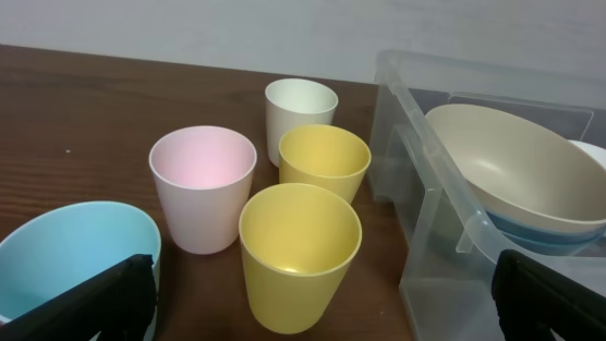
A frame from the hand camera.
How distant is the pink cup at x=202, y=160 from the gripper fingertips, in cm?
22.3
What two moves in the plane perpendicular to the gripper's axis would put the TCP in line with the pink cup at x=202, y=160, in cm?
9.6 left and 6.9 down
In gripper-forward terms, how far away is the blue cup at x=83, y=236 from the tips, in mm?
92
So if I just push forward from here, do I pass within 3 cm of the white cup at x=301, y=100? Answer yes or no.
No
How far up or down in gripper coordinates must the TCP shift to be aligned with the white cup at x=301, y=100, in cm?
5.5 down
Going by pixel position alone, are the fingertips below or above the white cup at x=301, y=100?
Below
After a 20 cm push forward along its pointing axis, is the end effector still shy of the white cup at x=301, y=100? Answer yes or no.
Yes
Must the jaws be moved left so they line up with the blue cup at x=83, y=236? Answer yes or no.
Yes
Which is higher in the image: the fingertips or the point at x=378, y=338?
The fingertips
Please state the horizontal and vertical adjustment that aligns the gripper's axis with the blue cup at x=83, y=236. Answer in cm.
13.9 left and 6.8 down
